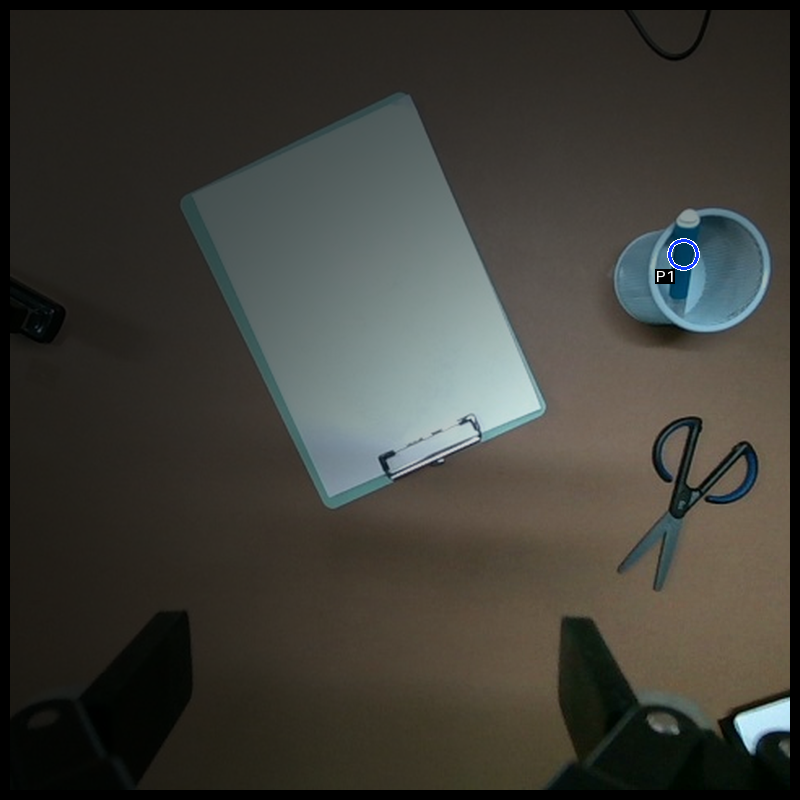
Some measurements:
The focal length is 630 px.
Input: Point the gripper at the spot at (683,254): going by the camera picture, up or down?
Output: up
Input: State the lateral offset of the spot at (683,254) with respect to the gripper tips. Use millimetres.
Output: 208 mm right
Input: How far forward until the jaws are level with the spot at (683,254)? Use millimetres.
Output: approximately 317 mm
